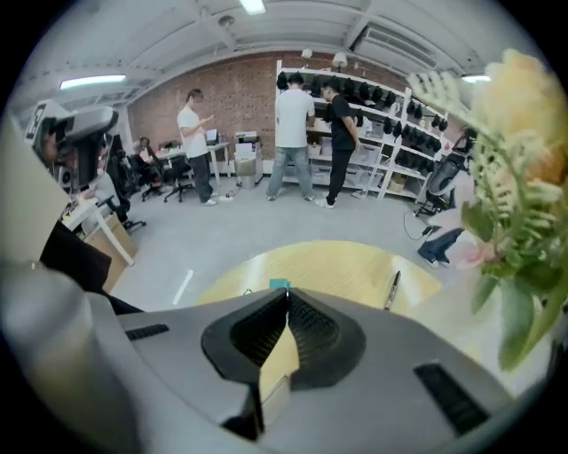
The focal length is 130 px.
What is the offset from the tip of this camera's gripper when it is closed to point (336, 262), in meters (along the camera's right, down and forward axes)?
(0.111, 0.031, 0.166)

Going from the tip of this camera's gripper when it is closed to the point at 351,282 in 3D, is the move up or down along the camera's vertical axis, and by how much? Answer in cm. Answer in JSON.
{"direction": "down", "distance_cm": 6.2}

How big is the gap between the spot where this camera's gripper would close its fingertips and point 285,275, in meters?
0.144

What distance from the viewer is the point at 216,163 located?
219.0cm

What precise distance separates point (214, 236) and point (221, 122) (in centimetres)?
241.9

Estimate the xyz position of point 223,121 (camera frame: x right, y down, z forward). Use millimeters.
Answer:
(-1330, -2055, 2163)

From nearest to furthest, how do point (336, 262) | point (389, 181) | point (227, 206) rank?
1. point (336, 262)
2. point (227, 206)
3. point (389, 181)

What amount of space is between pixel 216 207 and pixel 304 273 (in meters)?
1.858

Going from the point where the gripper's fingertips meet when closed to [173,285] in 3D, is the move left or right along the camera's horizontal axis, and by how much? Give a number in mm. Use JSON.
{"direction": "left", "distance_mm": 955}

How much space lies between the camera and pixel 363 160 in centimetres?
185.7

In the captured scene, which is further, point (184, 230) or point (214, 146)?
point (214, 146)

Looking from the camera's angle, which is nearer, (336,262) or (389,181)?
(336,262)

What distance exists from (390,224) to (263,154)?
102.48 inches

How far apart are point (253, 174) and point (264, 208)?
0.760 m

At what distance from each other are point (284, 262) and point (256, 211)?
4.980 feet

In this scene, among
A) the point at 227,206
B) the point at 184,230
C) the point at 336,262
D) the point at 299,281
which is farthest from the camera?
the point at 227,206

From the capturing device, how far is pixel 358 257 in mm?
282

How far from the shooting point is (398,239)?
137.3cm

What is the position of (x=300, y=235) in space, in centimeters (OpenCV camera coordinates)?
(12.4, 13.2, 139.7)

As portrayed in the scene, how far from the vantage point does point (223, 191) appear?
216.8 centimetres

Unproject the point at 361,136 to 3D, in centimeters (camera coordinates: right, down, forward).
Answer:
(107.5, -128.3, 161.9)

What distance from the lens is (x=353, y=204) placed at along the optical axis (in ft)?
6.425

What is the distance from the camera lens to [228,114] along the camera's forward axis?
82.03 inches

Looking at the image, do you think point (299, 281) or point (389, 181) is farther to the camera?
point (389, 181)

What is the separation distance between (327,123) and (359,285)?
2209 millimetres

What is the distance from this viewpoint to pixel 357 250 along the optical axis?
0.983 ft

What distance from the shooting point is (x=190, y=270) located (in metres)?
0.979
